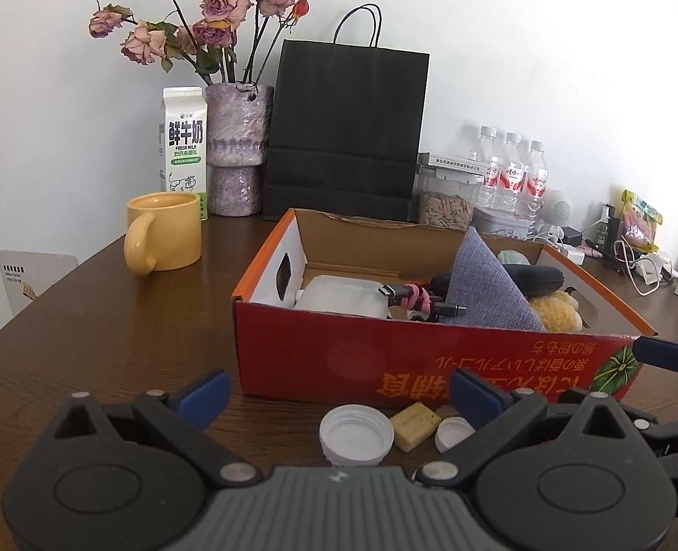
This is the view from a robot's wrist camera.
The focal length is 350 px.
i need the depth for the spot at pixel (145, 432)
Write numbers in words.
Three inches
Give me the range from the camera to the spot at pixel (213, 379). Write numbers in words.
Five inches
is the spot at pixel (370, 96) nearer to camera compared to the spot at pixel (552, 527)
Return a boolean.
False
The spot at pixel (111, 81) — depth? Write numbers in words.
Twenty-two inches
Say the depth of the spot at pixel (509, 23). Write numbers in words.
Twenty-one inches
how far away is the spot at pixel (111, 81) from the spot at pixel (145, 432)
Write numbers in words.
Thirty-three inches
